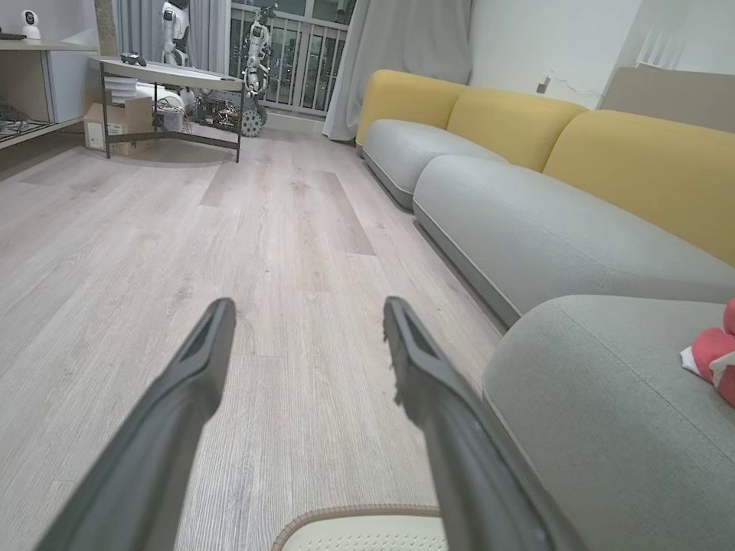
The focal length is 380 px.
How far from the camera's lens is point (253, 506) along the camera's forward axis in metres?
0.570

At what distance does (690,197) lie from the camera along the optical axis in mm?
1271

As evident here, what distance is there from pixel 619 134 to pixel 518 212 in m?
0.746

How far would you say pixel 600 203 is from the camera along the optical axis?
4.522ft

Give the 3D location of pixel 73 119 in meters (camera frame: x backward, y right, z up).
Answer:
(-1.636, -1.453, 0.774)

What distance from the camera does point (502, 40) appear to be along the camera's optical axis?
2.866 metres

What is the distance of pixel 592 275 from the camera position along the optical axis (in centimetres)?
91.3

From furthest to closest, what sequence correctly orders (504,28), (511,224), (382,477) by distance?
(504,28)
(511,224)
(382,477)

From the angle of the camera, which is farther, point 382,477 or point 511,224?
point 511,224

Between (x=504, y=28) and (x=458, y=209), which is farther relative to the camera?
(x=504, y=28)

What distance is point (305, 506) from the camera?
590mm

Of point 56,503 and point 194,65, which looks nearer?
point 56,503

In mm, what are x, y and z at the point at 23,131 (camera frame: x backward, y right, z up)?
(-1350, -1441, 608)

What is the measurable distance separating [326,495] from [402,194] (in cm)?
161.2

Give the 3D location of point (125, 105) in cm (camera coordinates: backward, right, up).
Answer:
(-174.8, -124.2, 88.3)

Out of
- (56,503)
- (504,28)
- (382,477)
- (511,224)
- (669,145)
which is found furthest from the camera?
(504,28)

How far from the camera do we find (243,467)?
0.620 m

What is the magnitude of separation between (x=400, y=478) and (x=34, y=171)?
1.908 m

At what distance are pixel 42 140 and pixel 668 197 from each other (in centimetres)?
289.0

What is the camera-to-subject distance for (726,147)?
121.2 centimetres

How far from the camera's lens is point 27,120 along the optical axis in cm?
145.3

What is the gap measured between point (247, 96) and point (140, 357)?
269.8cm

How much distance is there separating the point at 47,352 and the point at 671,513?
1037 mm
